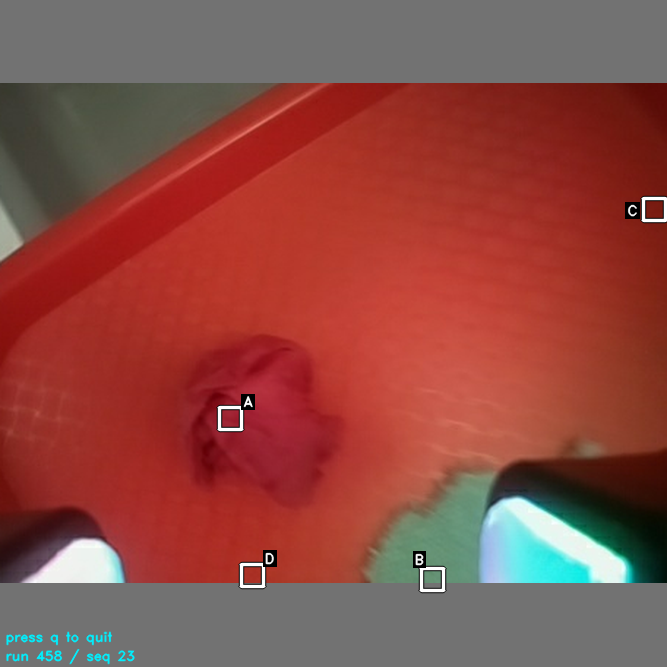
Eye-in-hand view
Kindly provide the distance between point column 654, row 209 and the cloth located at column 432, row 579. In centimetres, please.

About 14.3cm

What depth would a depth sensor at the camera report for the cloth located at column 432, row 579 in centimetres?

About 14.3cm

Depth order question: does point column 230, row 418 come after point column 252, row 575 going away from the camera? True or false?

False

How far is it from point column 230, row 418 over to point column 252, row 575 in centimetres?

About 6.0cm

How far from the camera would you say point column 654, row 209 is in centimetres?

About 16.4cm

